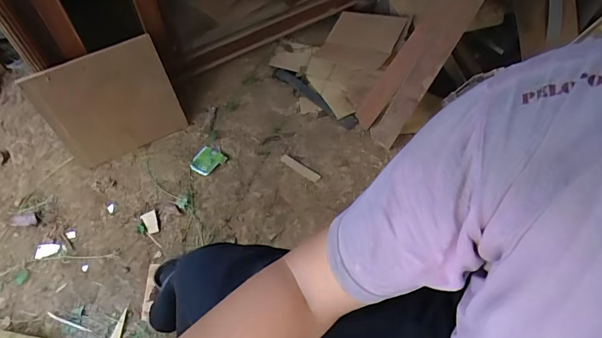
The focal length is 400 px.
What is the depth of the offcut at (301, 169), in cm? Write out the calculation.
Endpoints: (281, 156), (319, 180)
True size ~ 13.7 cm
Size in pixels = sqrt((319 - 281)**2 + (180 - 156)**2) = 45 px
Depth = focal length * true size / size in pixels = 400 * 13.7 / 45 = 121.8 cm
